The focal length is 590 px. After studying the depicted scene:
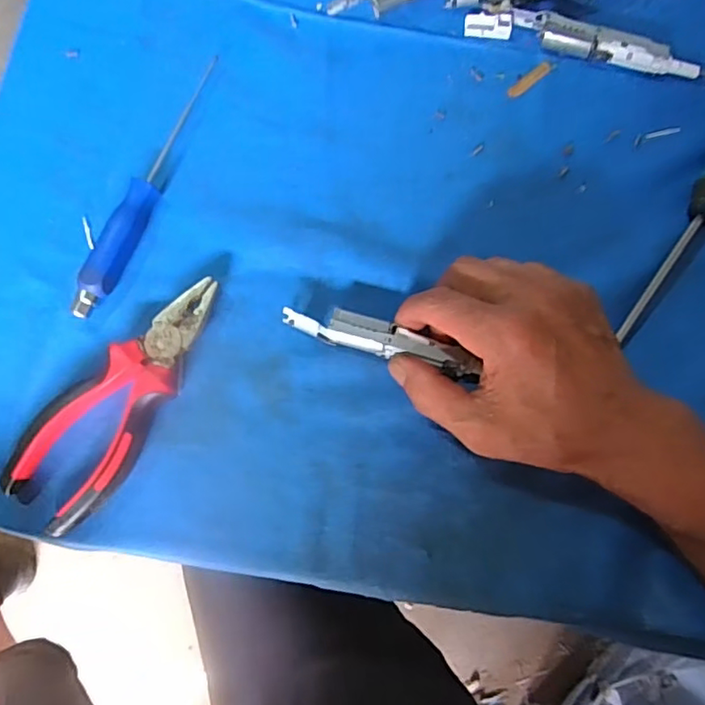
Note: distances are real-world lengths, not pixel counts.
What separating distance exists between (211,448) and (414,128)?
240mm

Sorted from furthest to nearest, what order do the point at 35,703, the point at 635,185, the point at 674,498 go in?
the point at 35,703 → the point at 635,185 → the point at 674,498

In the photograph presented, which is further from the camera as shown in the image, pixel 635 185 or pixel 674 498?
pixel 635 185

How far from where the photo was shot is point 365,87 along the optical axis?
39.2 cm

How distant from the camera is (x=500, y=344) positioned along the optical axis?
0.921 ft

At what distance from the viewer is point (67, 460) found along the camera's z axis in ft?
1.119

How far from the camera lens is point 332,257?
364 millimetres

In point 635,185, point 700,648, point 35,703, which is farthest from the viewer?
point 35,703

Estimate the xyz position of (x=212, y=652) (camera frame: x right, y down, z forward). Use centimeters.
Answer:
(-11.3, 24.3, 48.4)

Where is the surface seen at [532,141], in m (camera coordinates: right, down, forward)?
(0.118, -0.138, 0.382)

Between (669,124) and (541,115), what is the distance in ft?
0.268

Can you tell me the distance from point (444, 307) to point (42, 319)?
24.3 cm

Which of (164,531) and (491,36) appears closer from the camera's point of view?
(164,531)

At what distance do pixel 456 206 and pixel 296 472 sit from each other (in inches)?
7.52

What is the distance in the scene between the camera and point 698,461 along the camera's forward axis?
0.284 m

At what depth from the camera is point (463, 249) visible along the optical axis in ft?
1.187

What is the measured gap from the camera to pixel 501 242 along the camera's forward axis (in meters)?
0.363

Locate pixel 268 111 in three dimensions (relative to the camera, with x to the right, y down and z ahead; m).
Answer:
(-0.056, -0.160, 0.390)

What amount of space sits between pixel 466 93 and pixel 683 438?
0.252m

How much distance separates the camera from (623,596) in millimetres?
318

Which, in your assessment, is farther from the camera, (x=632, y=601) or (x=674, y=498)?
(x=632, y=601)

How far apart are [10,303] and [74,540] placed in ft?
0.488

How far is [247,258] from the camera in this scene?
365 millimetres
